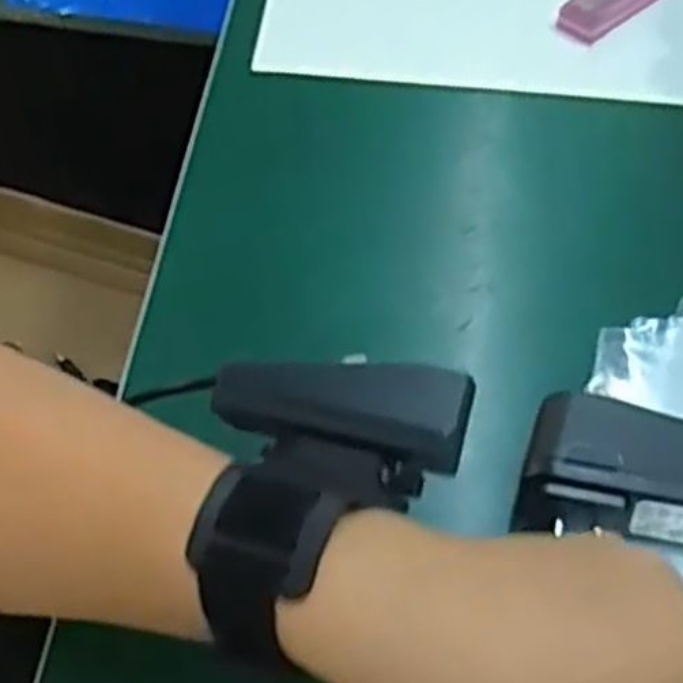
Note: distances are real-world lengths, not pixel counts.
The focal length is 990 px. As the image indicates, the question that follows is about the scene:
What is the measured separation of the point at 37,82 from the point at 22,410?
0.524 metres

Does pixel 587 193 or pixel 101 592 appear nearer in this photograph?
pixel 101 592

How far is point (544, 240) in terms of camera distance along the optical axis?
53.1 cm

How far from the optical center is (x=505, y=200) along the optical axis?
526 mm

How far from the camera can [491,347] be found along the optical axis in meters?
0.542

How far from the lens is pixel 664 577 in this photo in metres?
0.240

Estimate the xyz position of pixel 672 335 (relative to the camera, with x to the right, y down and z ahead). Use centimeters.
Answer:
(13.5, -0.2, 40.5)

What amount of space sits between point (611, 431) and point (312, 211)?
0.761 feet

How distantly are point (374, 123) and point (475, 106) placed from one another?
0.050 m

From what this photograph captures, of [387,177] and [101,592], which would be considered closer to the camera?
[101,592]

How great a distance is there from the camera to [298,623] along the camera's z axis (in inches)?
9.16

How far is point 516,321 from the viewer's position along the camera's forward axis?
541 millimetres

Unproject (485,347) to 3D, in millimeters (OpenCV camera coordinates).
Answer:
(78, 4, 544)

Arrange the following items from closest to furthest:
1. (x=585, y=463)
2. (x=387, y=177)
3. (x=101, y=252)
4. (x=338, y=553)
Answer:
(x=338, y=553), (x=585, y=463), (x=387, y=177), (x=101, y=252)

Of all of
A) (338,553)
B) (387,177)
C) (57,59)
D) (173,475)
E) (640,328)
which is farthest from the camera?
(57,59)

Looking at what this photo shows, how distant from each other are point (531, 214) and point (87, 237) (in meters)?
0.427

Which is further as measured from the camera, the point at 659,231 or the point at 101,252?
the point at 101,252

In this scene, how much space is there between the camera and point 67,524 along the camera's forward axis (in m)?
0.276

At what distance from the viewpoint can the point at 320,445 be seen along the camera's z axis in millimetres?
268

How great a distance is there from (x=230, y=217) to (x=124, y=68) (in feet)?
0.853

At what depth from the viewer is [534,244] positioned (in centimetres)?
53.2

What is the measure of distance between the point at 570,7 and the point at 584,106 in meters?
0.067

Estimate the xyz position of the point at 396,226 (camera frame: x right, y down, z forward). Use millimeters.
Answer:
(29, -58, 529)
